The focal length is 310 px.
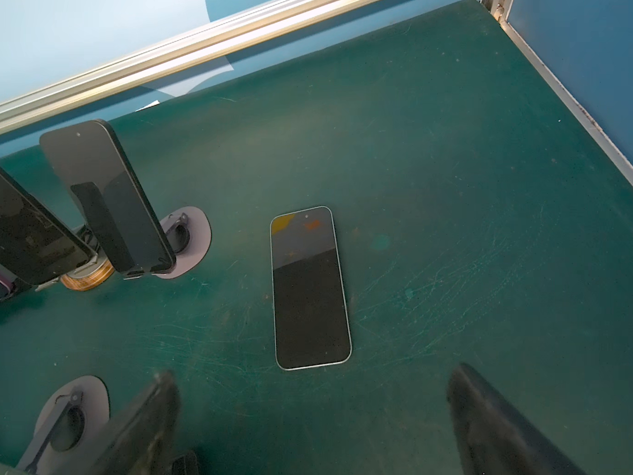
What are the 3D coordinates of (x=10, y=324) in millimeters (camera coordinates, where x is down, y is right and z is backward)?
(98, -373, -379)

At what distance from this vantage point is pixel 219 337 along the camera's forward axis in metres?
0.319

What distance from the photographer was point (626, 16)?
0.300 metres

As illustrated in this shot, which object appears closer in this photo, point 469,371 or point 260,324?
point 469,371

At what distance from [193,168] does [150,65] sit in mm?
156

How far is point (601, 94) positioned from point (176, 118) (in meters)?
0.547

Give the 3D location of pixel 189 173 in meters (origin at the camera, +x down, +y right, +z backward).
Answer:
(-0.084, -0.174, -0.413)

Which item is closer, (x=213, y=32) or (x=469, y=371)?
(x=469, y=371)

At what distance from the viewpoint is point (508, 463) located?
76 mm

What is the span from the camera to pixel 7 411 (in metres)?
0.337

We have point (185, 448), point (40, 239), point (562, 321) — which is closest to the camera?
point (562, 321)

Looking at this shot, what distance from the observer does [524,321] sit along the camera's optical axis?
27.2 cm

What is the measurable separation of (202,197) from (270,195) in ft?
0.305

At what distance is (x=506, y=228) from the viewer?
0.302m

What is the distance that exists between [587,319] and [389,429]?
7.09 inches

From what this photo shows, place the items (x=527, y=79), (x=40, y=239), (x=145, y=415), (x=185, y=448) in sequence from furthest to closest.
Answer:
(x=527, y=79) → (x=40, y=239) → (x=185, y=448) → (x=145, y=415)

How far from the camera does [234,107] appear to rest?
17.48 inches

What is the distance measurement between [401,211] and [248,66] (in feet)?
1.096

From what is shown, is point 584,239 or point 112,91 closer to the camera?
point 584,239

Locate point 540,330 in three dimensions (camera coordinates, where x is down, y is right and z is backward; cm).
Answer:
(7.0, 18.3, -26.7)

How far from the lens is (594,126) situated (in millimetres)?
327

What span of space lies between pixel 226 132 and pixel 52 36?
0.866 feet

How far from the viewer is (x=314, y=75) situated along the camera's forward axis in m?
0.435
